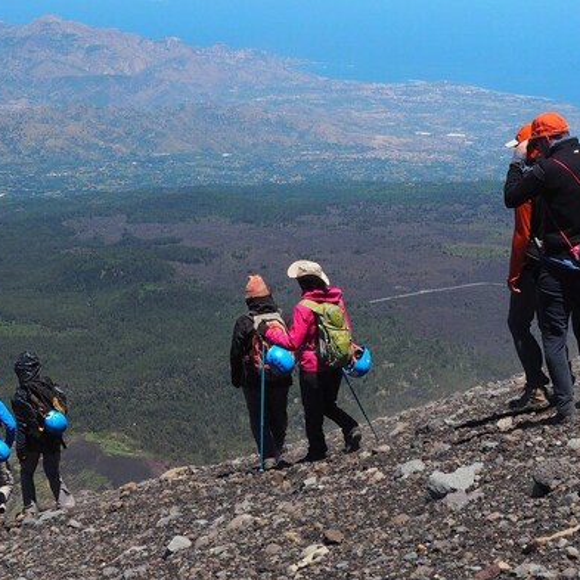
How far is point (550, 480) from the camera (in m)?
9.645
